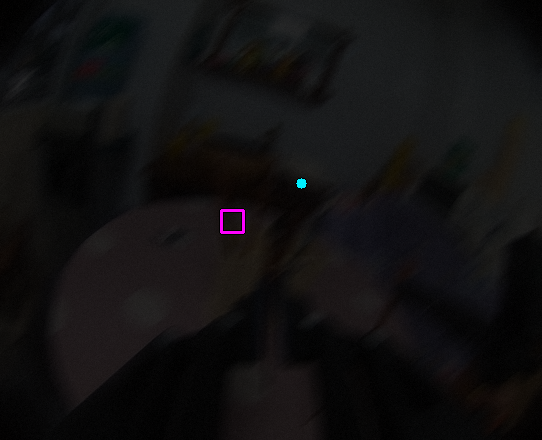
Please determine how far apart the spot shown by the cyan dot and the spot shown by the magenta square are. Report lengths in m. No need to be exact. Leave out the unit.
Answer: 0.36
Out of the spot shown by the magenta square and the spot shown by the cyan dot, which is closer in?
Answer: spot shown by the magenta square
